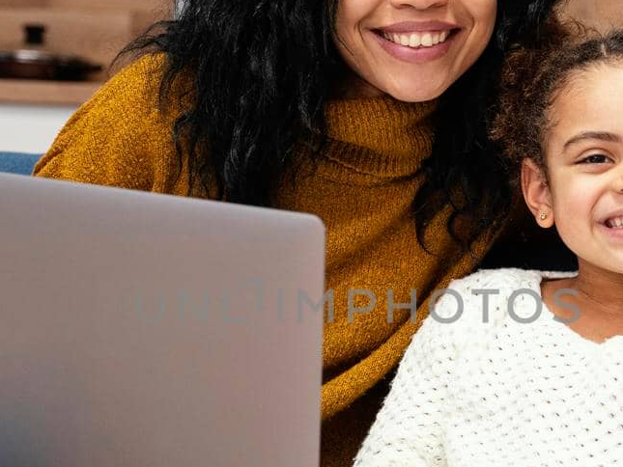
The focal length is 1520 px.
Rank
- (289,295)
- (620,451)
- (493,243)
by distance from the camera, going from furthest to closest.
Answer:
(493,243) → (620,451) → (289,295)

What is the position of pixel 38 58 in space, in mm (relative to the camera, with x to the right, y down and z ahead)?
(-558, -357, 3141)

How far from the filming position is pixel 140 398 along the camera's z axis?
45.6 inches

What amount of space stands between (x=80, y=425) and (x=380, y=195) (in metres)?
0.45

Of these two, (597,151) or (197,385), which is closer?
(197,385)

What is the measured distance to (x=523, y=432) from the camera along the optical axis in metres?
1.35

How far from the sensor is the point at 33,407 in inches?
47.3

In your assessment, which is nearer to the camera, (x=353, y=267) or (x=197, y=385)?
(x=197, y=385)

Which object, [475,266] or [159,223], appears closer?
[159,223]

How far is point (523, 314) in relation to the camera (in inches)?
56.6

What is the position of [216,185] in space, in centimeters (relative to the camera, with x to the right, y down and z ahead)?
(-9, -5, 151)

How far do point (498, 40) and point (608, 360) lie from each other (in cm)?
38

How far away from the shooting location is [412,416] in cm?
140

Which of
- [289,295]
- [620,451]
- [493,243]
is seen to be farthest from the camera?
[493,243]

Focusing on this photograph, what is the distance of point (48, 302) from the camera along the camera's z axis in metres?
1.17

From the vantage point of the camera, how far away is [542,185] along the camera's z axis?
1.46 m

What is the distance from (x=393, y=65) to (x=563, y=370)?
34cm

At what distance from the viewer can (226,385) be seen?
112 centimetres

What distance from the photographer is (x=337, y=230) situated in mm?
1504

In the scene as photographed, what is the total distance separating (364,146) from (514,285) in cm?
20

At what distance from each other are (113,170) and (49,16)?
6.93 ft

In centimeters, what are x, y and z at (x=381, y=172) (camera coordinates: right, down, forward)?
(7, -6, 152)

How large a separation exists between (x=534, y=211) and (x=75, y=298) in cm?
51
